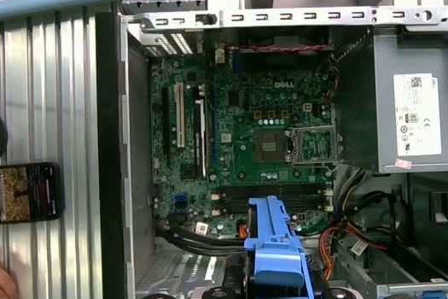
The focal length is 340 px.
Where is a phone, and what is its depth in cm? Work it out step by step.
Pixel: (20, 193)
Edge pixels: (18, 165), (22, 221)
Size in pixels = √((22 − 18)² + (221 − 165)²) = 56 px
Physical size ≈ 7.7 cm
Distance = focal length × physical size ÷ size in pixels = 340 × 7.7 ÷ 56 = 46.8 cm
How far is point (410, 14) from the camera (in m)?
0.31
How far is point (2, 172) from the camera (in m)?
0.46
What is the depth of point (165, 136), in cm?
45.3
